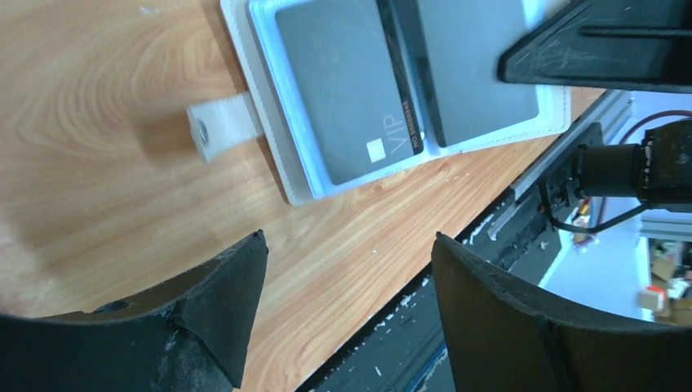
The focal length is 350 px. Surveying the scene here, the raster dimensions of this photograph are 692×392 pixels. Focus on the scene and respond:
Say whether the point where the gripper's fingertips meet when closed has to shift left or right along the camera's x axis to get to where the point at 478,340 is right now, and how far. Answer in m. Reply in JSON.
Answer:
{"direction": "right", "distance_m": 0.036}

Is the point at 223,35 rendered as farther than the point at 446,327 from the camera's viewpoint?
Yes

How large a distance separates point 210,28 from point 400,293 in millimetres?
197

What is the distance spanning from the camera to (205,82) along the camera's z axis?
0.524 ft

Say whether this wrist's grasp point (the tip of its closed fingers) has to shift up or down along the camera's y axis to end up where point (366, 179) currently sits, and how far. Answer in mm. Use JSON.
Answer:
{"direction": "up", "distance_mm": 28}

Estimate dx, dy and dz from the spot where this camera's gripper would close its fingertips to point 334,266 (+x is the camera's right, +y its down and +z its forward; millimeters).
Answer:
(-9, 23, 61)

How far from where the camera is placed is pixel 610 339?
4.9cm

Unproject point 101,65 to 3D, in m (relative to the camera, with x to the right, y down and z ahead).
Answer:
(-0.097, -0.052, 0.135)

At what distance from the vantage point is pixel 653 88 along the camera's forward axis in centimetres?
15.6

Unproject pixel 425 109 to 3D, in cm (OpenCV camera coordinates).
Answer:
(3.8, -4.6, 18.2)

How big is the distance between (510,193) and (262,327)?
27.2 cm

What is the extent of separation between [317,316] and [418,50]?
0.503ft

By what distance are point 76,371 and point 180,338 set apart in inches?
0.95

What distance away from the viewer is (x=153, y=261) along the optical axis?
0.489 feet

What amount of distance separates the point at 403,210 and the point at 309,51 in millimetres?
125

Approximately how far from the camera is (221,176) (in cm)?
16.6

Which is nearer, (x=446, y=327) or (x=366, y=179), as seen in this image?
(x=446, y=327)

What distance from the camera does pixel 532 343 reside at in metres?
0.069

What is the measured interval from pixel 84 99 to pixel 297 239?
112 mm

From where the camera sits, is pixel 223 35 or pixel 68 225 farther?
pixel 223 35

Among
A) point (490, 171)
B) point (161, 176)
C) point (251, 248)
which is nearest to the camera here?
point (251, 248)

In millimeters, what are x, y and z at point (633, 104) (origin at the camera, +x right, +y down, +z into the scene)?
(500, -168, 620)

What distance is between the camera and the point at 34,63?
12.3 cm

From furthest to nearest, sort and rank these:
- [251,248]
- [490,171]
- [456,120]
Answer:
1. [490,171]
2. [456,120]
3. [251,248]

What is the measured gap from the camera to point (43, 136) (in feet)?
0.411

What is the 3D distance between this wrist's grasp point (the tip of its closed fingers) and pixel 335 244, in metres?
0.063

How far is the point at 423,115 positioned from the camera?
184 mm
